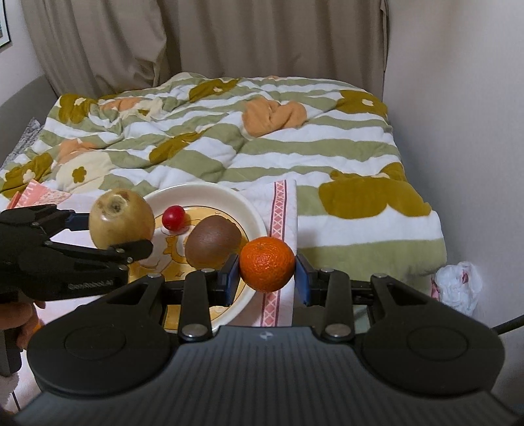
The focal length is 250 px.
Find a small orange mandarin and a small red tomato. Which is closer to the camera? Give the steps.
Small orange mandarin: pixel (266, 258), depth ~ 12.5 cm
Small red tomato: pixel (173, 216), depth ~ 28.0 cm
Depths: 12.5 < 28.0
Closer: small orange mandarin
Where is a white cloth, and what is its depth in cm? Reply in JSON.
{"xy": [273, 200], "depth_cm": 32.6}
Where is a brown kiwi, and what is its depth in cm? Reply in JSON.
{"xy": [215, 237], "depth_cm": 23.6}
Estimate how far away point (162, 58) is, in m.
1.043
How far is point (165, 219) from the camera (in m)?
0.280
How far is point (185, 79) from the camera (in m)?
1.102
